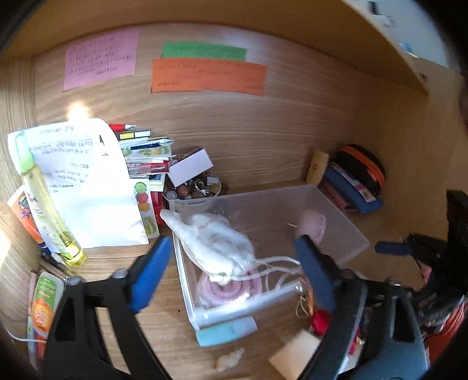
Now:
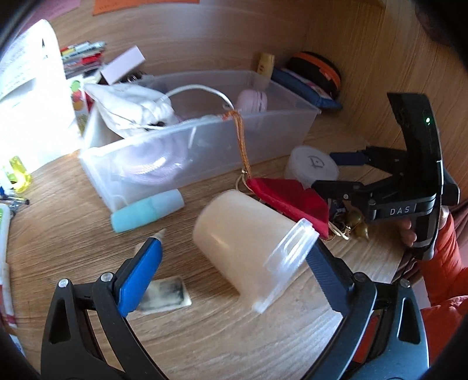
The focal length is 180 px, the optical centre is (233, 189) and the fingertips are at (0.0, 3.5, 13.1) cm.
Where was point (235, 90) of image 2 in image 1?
[298, 209]
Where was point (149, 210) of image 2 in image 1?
[231, 334]
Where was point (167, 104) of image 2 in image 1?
[251, 252]
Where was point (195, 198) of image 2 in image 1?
[264, 320]
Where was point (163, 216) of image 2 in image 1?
[241, 337]
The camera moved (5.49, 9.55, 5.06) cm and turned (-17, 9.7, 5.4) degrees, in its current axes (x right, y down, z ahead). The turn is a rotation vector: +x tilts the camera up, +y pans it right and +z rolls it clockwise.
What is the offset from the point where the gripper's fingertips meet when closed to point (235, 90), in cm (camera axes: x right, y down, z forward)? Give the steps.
In image 1: (298, 209)
Lens distortion: too large to triangulate
Estimated depth ≈ 29.0 cm
Right of the camera ≈ 0.3 cm
Down from the camera ≈ -17.7 cm
Offset = (right, down, depth) − fingertips = (0.3, -17.7, 29.0) − (0.0, 3.5, 13.1) = (0.3, -21.2, 15.9) cm
Between the fingers? no
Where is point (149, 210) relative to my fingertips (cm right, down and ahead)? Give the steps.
In image 1: (231, 334)
Lens distortion: too large to triangulate
Estimated depth ≈ 14.5 cm
Right of the camera ≈ -7.4 cm
Down from the camera ≈ 1.9 cm
Offset = (right, down, depth) − fingertips = (-7.4, 1.9, 14.5) − (0.0, 3.5, 13.1) = (-7.4, -1.6, 1.4) cm
Between the fingers? no
